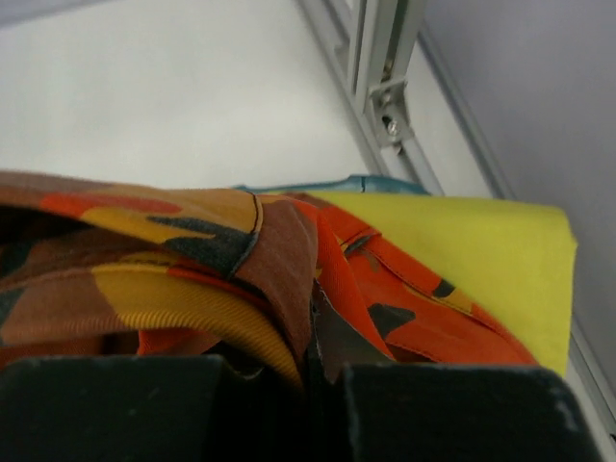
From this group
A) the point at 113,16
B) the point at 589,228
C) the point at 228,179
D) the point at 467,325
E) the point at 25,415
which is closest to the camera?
the point at 25,415

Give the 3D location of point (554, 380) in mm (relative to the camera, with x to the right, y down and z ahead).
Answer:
(23, 14, 35)

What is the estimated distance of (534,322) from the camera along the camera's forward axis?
0.219 meters

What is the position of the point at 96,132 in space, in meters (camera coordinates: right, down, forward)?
(-0.230, -0.111, 0.407)

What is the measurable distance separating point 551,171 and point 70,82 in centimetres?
51.6

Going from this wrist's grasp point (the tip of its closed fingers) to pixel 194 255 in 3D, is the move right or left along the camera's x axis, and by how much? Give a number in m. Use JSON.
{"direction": "left", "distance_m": 0.020}

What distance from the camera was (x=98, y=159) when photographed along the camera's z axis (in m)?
0.397

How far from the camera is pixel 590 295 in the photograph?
1.100 ft

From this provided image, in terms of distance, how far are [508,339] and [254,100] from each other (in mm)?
335

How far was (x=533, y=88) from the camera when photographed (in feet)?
1.083

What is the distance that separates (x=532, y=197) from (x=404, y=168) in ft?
0.457

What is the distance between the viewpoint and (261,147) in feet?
1.291

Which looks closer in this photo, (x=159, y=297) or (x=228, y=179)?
(x=159, y=297)

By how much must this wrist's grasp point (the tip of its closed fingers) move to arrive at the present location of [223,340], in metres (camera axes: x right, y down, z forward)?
(-0.013, 0.001, -0.074)

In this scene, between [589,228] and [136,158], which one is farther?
[136,158]

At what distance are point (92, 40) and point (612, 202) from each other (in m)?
0.557

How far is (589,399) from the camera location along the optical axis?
320 millimetres

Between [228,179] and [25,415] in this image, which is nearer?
[25,415]

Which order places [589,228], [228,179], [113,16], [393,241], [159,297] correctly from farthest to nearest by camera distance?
[113,16] > [228,179] > [589,228] > [393,241] > [159,297]

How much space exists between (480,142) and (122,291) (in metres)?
0.403

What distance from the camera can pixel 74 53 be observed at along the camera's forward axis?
442 millimetres

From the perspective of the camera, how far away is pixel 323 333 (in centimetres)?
9.1

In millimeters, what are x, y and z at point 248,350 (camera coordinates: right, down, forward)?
(-12, 24, 77)

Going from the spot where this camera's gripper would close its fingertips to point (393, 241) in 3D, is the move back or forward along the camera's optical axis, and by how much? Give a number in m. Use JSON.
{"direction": "forward", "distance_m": 0.089}

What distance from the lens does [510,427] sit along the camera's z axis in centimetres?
3.1

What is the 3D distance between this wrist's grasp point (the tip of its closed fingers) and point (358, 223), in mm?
96

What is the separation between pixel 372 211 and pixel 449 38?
29.8 centimetres
